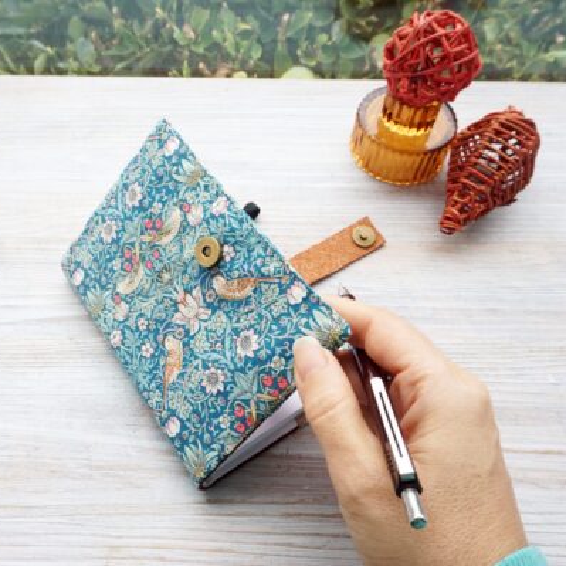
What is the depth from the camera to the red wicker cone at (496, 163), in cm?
39.2
